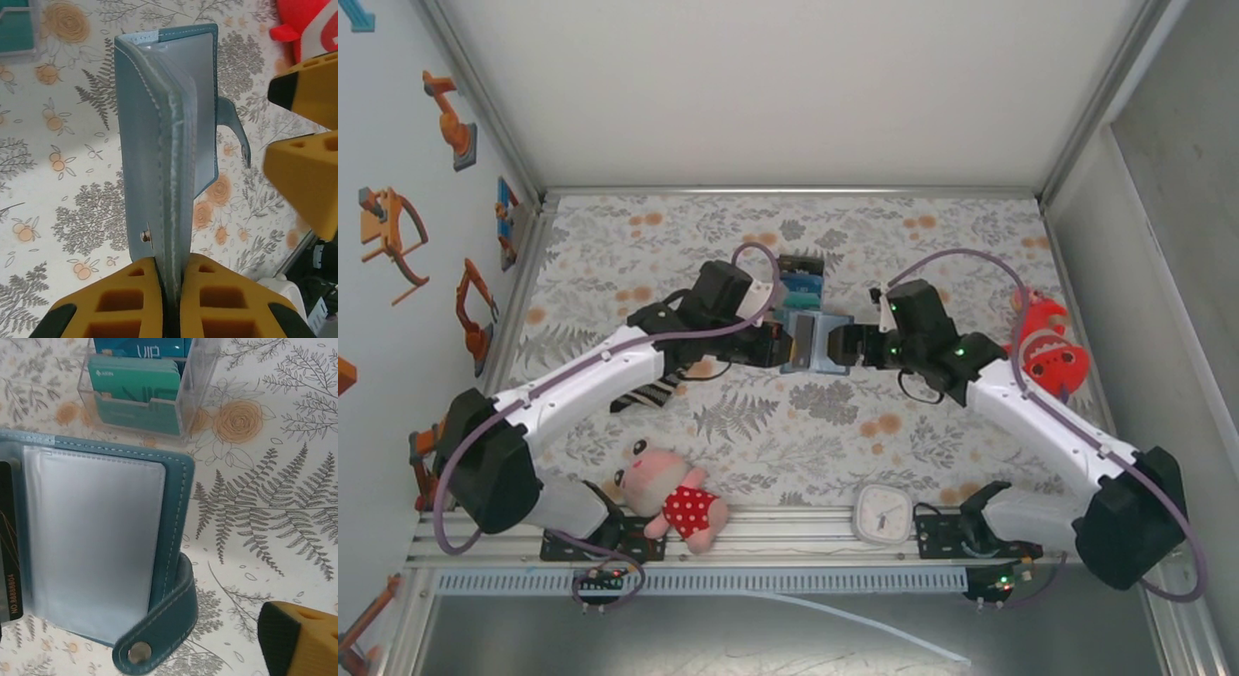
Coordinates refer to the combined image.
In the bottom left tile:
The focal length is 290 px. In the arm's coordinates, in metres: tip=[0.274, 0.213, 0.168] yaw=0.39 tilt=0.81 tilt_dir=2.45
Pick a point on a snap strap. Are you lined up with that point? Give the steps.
Snap strap: pixel (164, 629)
Going straight down, the gripper lands at: (146, 612)
Offset right in the picture: about 0.004 m
Offset up in the picture: about -0.006 m
Picture right, in the arm's axes = (cos(yaw), sin(yaw)) = (cos(0.39), sin(0.39)) = (0.925, 0.380)
Picture up, in the arm's axes = (-sin(yaw), cos(yaw)) = (-0.380, 0.925)
Move = offset right * picture right + offset up * picture up = 0.004 * (0.925, 0.380) + (-0.006) * (-0.380, 0.925) = (0.006, -0.004) m
Goal = tip + move = (0.274, 0.213) + (0.006, -0.004) = (0.280, 0.209) m
Length of the move = sqrt(0.006^2 + (-0.004)^2) = 0.007 m
Lined up (within 0.02 m)? 0.007 < 0.02, so yes
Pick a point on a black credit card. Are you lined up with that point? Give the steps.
Black credit card: pixel (3, 541)
Going straight down, the gripper lands at: (146, 612)
Offset right in the picture: about -0.063 m
Offset up in the picture: about 0.029 m
Picture right, in the arm's axes = (cos(yaw), sin(yaw)) = (cos(0.39), sin(0.39)) = (0.925, 0.380)
Picture up, in the arm's axes = (-sin(yaw), cos(yaw)) = (-0.380, 0.925)
Move = offset right * picture right + offset up * picture up = -0.063 * (0.925, 0.380) + 0.029 * (-0.380, 0.925) = (-0.069, 0.003) m
Goal = tip + move = (0.274, 0.213) + (-0.069, 0.003) = (0.205, 0.216) m
Length of the move = sqrt((-0.069)^2 + 0.003^2) = 0.069 m
Lined up (within 0.02 m)? 0.069 >= 0.02, so no
